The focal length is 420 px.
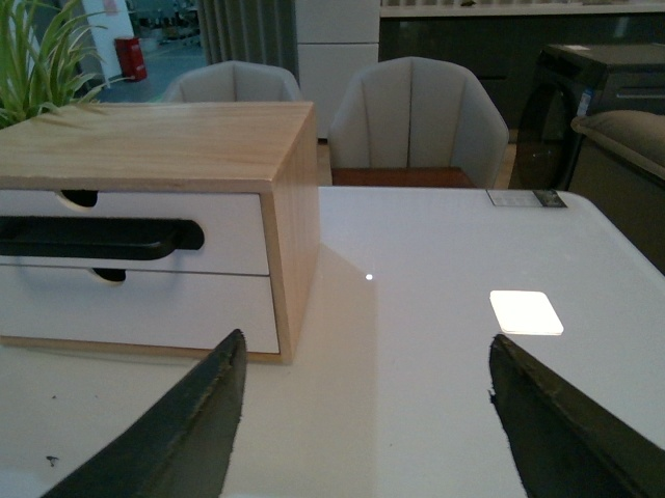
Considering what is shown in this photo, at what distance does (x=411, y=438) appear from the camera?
385mm

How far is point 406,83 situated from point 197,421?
4.010 feet

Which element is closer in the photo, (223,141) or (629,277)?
(223,141)

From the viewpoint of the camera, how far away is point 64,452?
1.232 feet

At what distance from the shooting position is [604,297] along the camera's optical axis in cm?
56.8

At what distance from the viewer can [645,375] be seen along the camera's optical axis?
451mm

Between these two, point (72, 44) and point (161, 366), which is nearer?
point (161, 366)

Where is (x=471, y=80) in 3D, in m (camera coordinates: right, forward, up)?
(0.382, 1.133, 0.478)

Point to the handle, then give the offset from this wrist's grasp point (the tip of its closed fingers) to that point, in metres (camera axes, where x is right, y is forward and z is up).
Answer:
(95, 239), offset (-0.213, 0.254, 0.035)

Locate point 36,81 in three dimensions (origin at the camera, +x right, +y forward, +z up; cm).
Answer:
(-44.6, 61.8, 26.0)

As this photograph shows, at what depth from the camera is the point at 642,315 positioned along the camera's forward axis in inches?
21.03

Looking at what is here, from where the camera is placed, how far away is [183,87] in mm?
1166

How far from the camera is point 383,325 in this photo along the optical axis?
0.520 metres

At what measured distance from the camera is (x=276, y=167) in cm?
34.9

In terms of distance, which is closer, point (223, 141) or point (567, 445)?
point (567, 445)

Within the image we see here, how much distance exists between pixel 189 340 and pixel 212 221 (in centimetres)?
15.8

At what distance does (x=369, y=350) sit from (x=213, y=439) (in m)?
0.415

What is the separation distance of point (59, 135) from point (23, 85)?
24.6 centimetres
